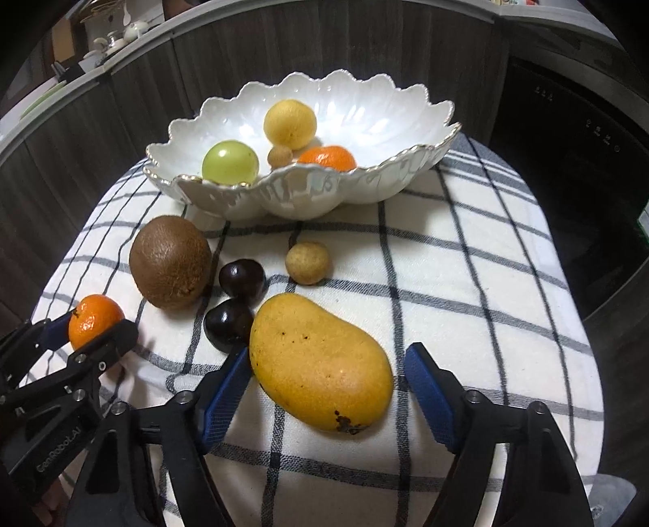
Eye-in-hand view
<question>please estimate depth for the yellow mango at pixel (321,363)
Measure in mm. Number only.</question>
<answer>90</answer>
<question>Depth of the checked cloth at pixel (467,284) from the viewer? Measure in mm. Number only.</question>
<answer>145</answer>
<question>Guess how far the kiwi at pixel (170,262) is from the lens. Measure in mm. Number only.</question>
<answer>119</answer>
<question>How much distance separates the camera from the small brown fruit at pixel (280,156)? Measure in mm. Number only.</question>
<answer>202</answer>
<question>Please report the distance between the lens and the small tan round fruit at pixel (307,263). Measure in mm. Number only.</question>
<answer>139</answer>
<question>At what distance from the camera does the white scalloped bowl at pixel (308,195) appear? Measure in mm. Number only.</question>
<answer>122</answer>
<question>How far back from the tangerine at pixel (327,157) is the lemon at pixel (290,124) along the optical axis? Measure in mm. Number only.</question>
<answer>39</answer>
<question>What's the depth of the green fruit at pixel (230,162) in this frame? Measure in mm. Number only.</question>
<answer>164</answer>
